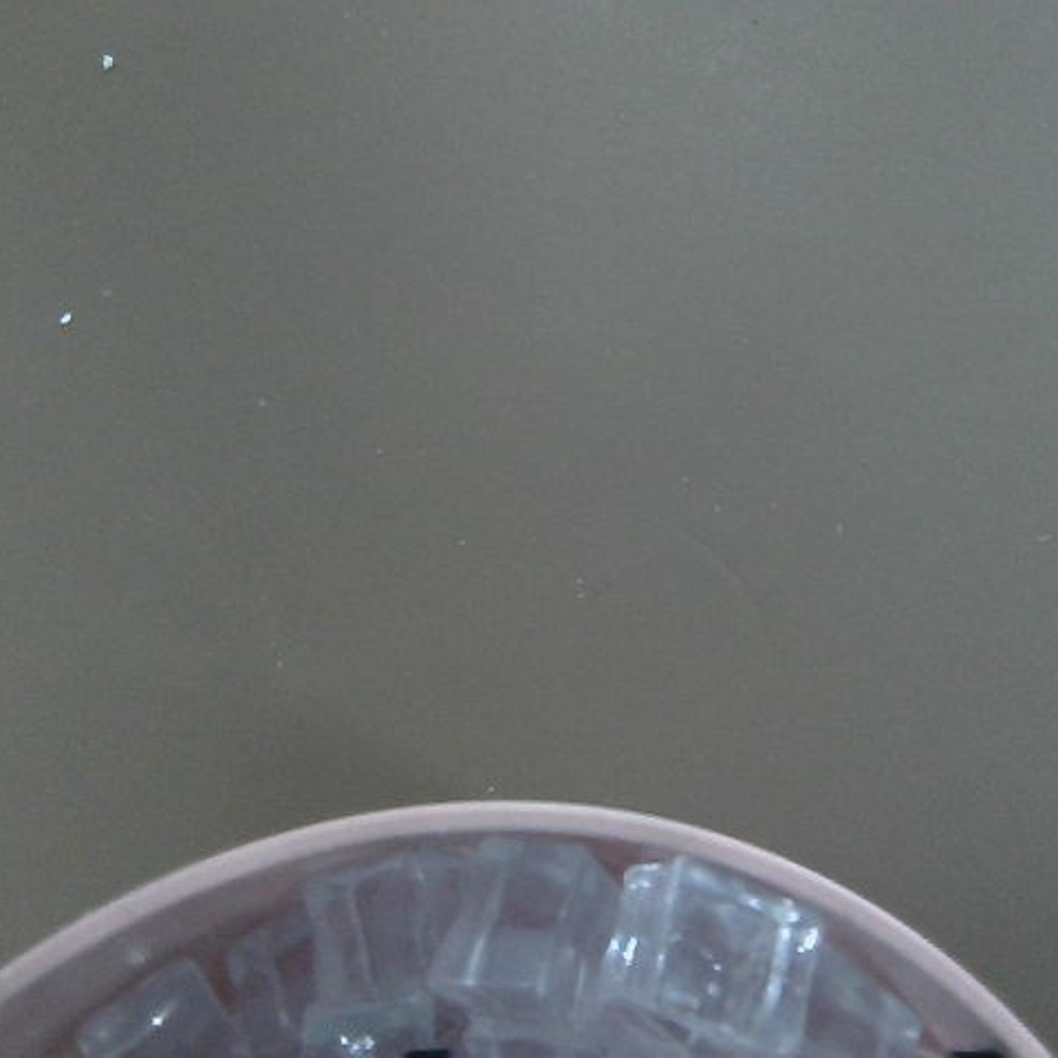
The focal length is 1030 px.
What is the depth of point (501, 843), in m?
0.148
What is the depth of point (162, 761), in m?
0.220
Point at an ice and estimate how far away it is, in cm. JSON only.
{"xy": [715, 957], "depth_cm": 14.8}
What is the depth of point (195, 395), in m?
0.234
